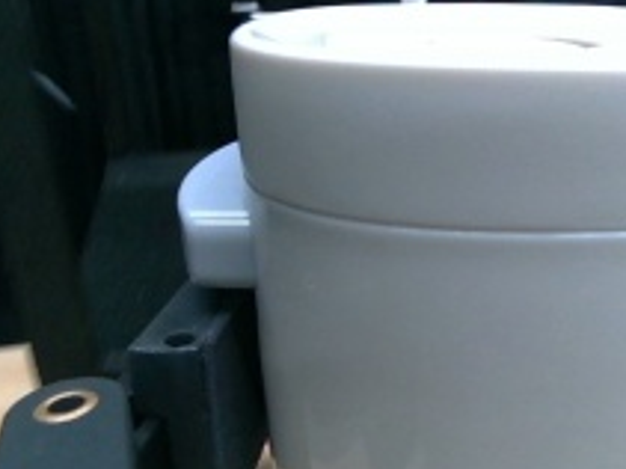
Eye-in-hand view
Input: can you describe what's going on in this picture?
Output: a big, smooth, round container with a seam near its top fills the right side of the view. to its left there are dark gripper parts, with a pale rounded piece right up against the container. the background is mostly dark and a bit blurry.
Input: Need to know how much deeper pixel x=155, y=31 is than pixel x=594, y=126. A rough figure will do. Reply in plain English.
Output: Around 174 centimeters deeper.
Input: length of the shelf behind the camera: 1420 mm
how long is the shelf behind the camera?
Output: the shelf behind the camera is 1420 mm long.
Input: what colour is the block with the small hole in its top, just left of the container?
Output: black or very dark grey
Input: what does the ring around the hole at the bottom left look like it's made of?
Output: brass-like metal
